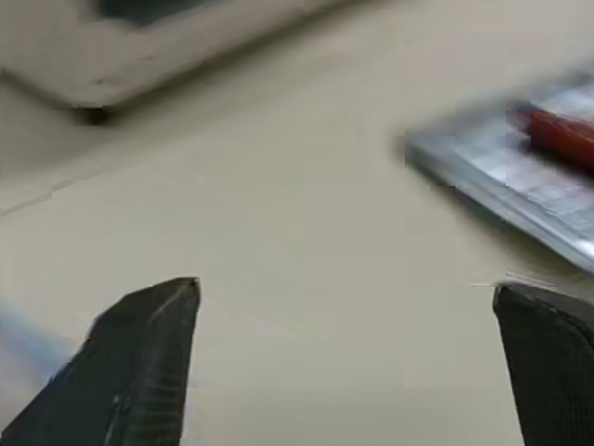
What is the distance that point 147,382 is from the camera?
71mm

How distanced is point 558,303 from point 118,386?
56 millimetres

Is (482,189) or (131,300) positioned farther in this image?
(482,189)

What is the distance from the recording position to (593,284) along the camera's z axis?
23.6 cm

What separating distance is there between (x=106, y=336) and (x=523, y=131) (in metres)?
0.286

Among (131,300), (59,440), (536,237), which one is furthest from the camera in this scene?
(536,237)

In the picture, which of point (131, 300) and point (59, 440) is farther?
point (131, 300)

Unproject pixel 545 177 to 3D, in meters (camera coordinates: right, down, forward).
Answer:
(0.116, -0.021, 0.295)

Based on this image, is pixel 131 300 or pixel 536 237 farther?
pixel 536 237

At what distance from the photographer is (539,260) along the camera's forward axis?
0.254m

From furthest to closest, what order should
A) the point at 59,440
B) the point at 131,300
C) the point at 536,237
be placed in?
the point at 536,237
the point at 131,300
the point at 59,440

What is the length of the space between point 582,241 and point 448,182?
6.9cm

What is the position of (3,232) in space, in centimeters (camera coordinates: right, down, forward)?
(-14.1, 0.5, 30.1)

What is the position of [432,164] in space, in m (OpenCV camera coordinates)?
(0.066, -0.028, 0.312)

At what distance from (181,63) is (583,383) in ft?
1.095

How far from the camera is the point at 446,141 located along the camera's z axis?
0.327m

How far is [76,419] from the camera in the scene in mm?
61

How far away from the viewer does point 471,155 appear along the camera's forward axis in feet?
1.038

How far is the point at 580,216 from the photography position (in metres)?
0.269

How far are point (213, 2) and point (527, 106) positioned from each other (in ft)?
0.599

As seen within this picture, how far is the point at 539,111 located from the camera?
0.317 m

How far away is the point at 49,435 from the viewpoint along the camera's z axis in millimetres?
60

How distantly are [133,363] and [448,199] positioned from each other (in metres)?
0.241
